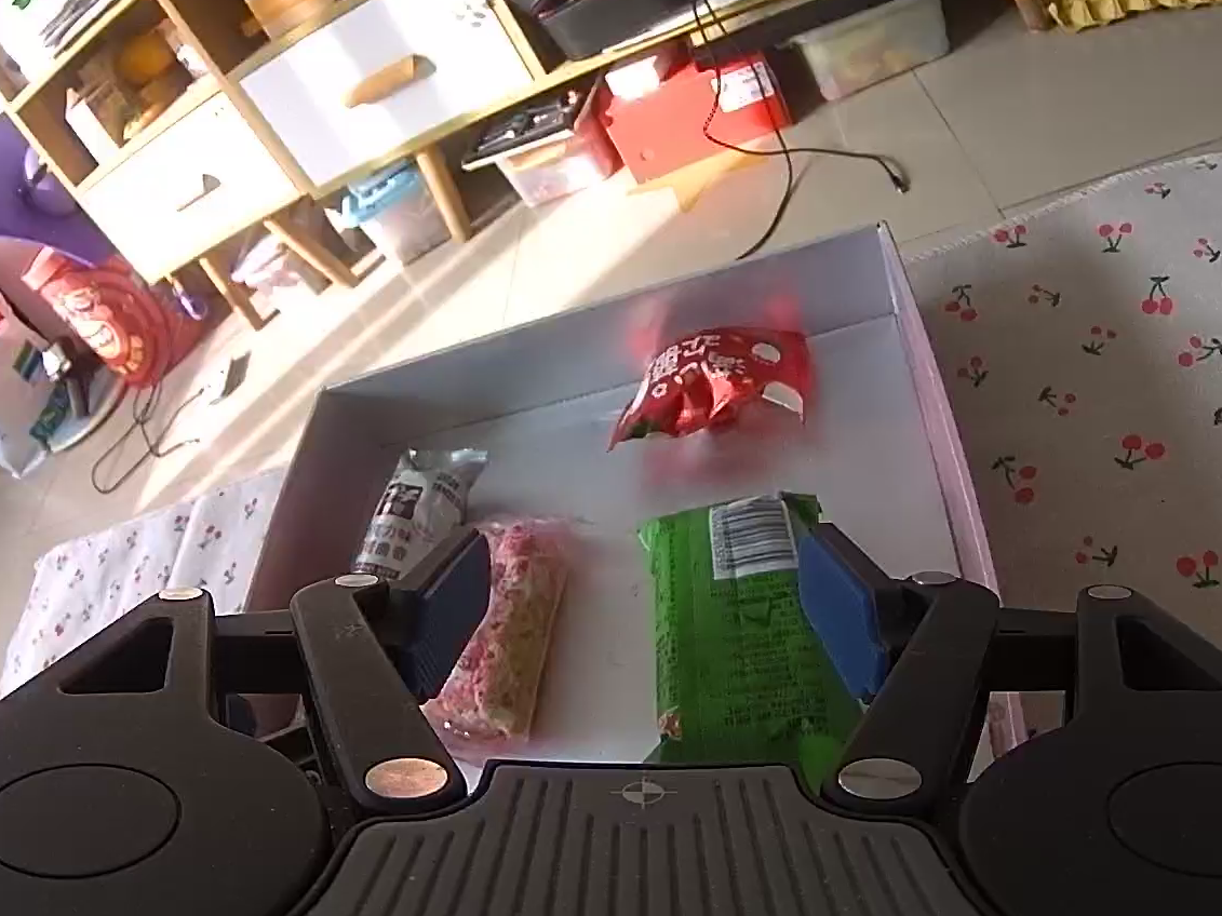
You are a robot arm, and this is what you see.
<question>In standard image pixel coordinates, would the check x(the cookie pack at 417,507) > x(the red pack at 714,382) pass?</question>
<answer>No</answer>
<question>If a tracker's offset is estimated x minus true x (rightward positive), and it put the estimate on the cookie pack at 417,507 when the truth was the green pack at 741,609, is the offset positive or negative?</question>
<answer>Negative</answer>
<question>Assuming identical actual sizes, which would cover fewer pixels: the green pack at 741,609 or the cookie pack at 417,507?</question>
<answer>The cookie pack</answer>
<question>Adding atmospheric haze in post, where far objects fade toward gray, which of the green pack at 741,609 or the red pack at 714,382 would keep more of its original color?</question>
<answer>The green pack</answer>
